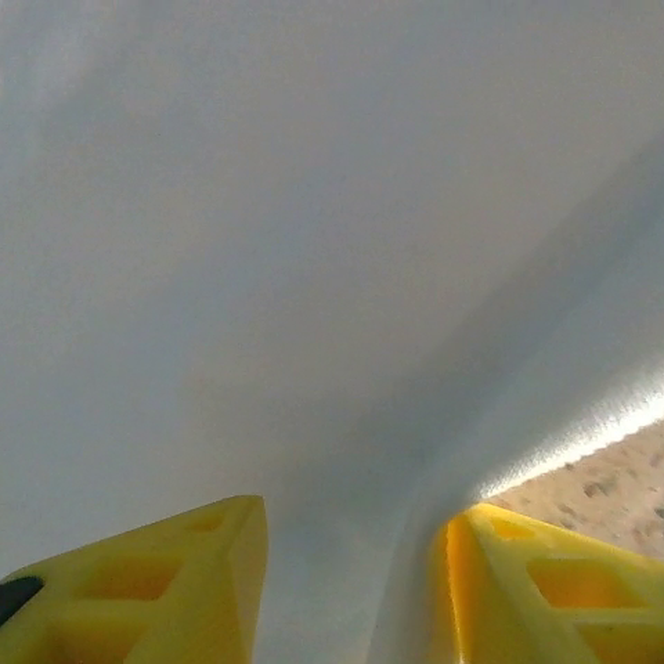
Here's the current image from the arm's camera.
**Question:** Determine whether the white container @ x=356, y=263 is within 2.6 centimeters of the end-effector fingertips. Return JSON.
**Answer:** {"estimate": false}

